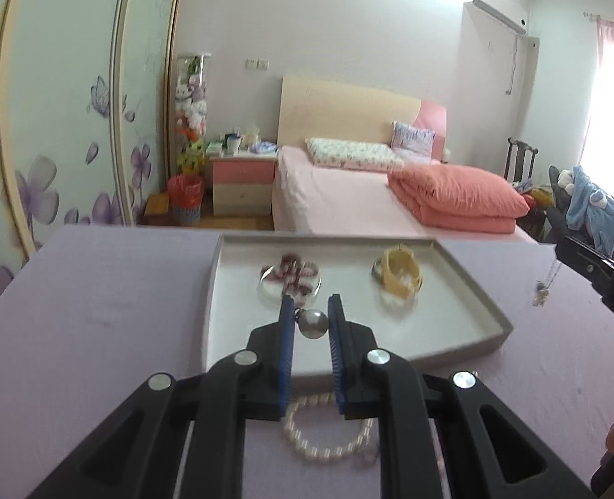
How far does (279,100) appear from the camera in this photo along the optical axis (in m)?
1.945

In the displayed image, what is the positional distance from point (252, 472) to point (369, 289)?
25.5 centimetres

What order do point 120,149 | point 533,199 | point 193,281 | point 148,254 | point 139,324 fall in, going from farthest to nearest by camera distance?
point 533,199 > point 120,149 > point 148,254 > point 193,281 > point 139,324

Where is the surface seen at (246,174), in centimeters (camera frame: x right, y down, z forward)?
(-41.8, -51.6, 186.9)

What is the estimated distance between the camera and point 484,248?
490mm

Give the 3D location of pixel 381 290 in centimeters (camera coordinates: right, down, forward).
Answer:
(9.5, 5.3, 35.1)

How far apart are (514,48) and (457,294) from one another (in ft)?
10.987

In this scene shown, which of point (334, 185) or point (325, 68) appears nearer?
point (334, 185)

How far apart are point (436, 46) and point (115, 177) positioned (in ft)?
8.729

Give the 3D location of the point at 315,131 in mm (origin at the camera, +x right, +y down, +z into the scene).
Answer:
(64, -916, 2054)

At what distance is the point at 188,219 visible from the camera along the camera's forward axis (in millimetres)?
1818

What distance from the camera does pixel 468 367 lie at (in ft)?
0.823

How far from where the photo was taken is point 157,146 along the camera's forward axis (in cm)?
173.7

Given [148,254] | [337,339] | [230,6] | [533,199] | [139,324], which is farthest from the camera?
[533,199]

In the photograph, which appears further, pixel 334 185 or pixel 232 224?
pixel 232 224

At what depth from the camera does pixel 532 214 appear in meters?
1.858

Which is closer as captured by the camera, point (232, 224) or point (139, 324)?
point (139, 324)

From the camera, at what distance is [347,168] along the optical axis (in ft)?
5.894

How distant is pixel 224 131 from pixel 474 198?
71.12 inches

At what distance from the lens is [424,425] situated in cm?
4.9

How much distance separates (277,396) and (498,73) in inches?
130.80

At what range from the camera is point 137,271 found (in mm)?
320

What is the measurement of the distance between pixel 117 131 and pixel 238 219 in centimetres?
106.9
